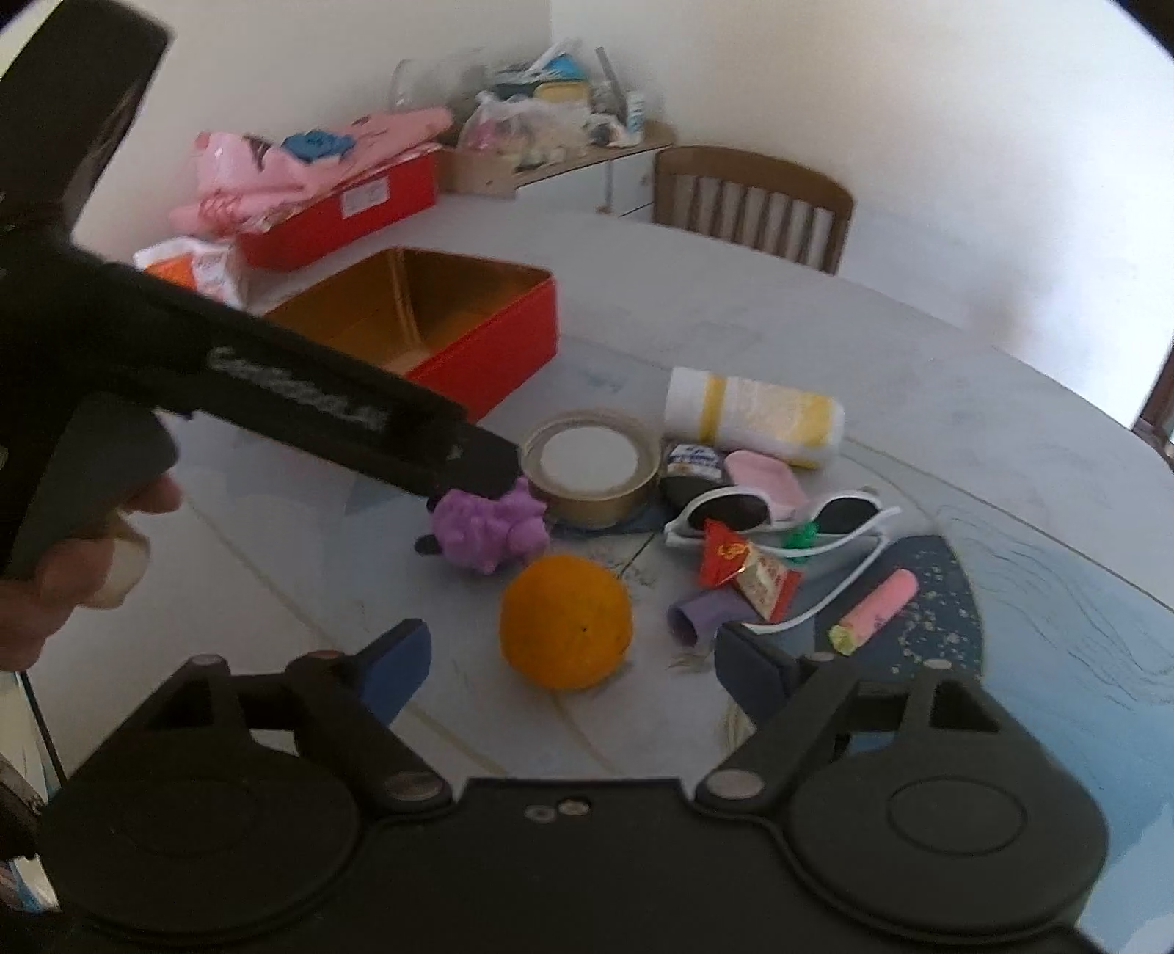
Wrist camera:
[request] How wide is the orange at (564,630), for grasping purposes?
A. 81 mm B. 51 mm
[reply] B
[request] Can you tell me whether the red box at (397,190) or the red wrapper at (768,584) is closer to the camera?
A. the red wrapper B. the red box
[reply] A
